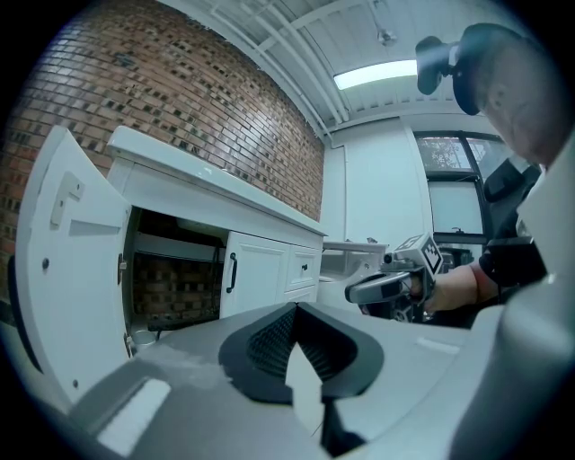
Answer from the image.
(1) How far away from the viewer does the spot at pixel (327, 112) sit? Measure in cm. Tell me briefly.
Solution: Approximately 208.3 centimeters.
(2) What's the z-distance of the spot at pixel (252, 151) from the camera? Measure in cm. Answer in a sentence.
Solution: It's 101.5 centimeters away.
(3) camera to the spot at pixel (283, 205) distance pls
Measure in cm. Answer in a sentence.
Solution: The camera is 55.5 centimeters from the spot at pixel (283, 205).
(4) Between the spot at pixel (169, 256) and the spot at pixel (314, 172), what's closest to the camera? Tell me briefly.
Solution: The spot at pixel (169, 256).
